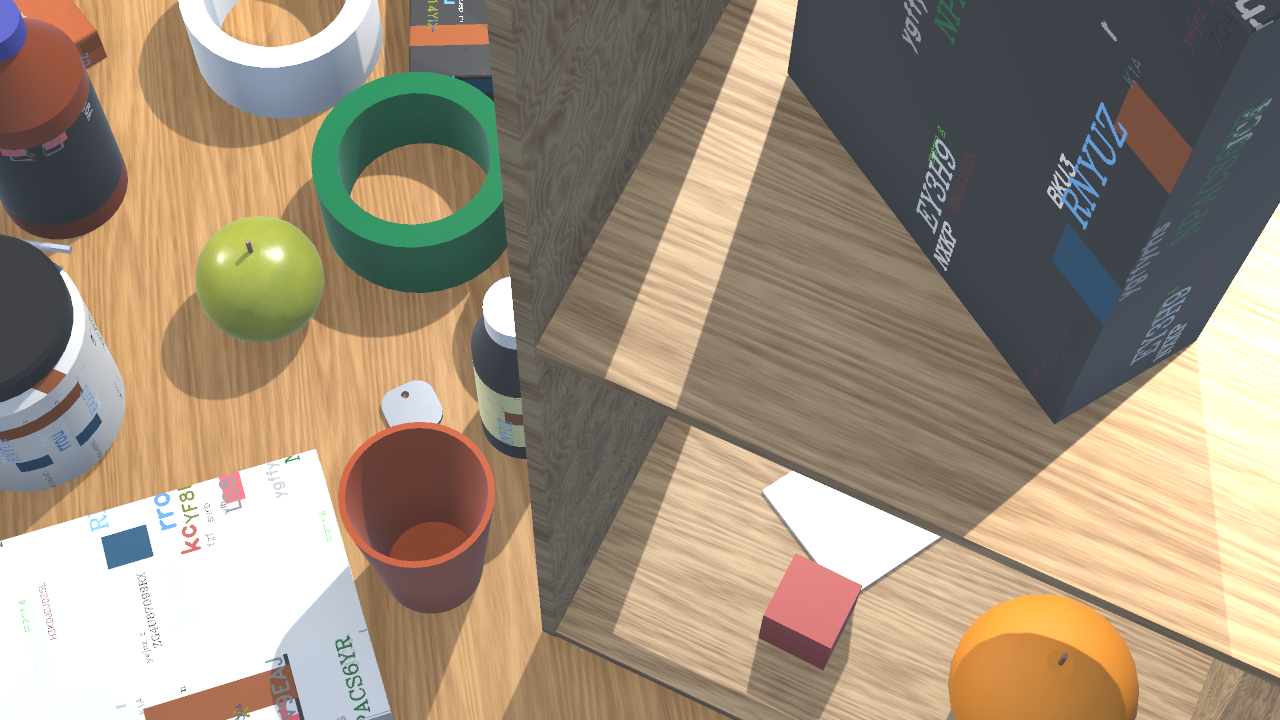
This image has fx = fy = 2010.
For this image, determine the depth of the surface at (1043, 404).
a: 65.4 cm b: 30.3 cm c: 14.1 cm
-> a
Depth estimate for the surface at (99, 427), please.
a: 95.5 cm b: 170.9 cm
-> a
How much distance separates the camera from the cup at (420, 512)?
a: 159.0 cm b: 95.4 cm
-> b
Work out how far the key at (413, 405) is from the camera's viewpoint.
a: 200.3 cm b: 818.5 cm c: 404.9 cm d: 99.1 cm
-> d
